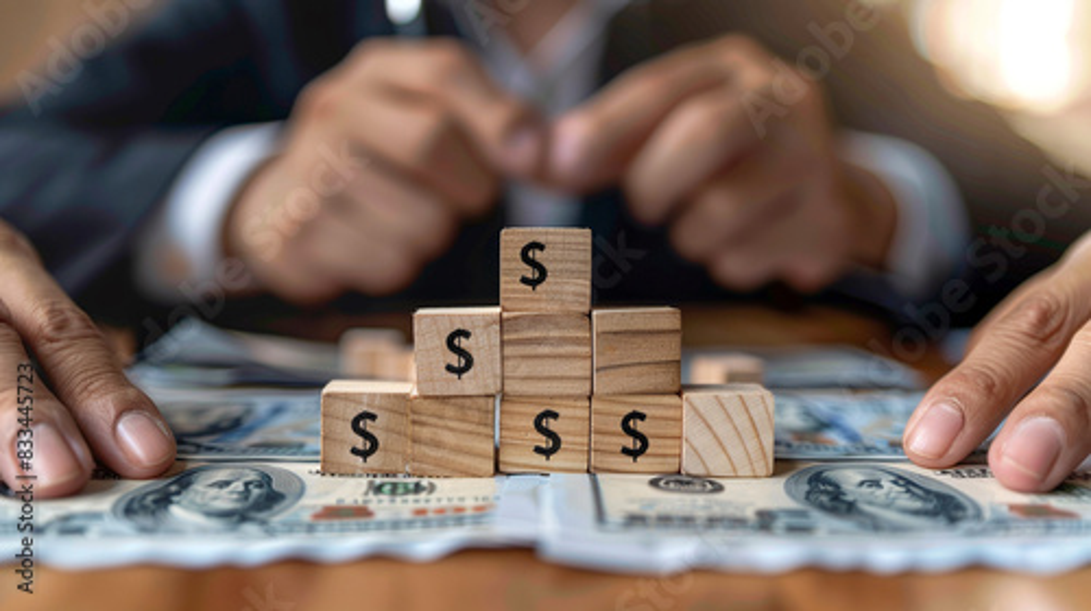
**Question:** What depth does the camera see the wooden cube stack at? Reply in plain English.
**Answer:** In this image, the depth of the wooden cube stack is roughly 22.2 cm.

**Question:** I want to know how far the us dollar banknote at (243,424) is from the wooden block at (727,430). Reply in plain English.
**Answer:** The actual distance between the us dollar banknote at (243,424) and the wooden block at (727,430) is close to 13.7 cm.

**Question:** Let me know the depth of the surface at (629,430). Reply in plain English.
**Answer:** The surface at (629,430) is at a depth of 22.2 cm.

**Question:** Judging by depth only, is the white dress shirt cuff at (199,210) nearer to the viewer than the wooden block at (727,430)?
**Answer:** no

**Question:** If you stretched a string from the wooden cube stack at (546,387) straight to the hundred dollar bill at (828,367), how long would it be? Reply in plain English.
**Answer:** distance from the wooden cube stack at (546,387) to the hundred dollar bill at (828,367) is roughly 17.8 cm

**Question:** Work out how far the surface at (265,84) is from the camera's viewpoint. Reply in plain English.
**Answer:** The camera depth at the surface at (265,84) is 46.4 cm.

